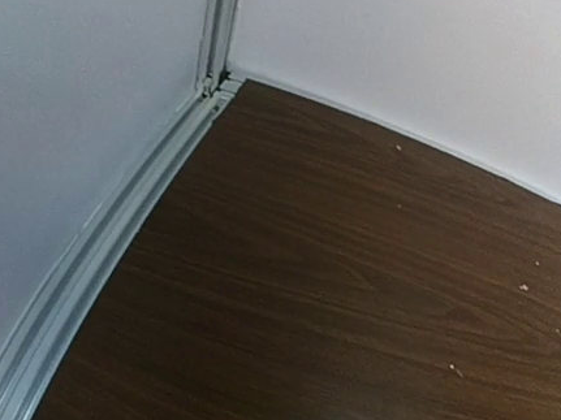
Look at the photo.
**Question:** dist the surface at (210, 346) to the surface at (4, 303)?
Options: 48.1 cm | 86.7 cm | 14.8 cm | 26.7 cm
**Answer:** 14.8 cm

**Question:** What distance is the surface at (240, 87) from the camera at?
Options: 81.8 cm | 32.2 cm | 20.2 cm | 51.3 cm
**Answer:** 51.3 cm

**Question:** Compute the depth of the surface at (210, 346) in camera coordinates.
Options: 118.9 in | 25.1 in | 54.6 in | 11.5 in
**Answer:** 11.5 in

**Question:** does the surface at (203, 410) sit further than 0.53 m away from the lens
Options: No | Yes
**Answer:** No

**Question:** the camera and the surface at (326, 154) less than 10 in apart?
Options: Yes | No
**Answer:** No

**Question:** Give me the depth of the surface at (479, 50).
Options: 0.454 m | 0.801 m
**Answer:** 0.454 m

